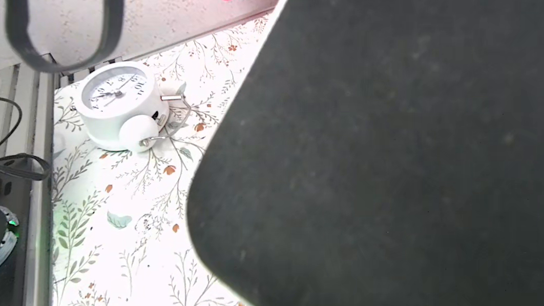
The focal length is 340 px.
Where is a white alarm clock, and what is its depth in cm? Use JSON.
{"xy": [119, 100], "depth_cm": 35.5}
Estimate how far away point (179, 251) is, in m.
0.27
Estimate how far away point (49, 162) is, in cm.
36.4
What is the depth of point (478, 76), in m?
0.07
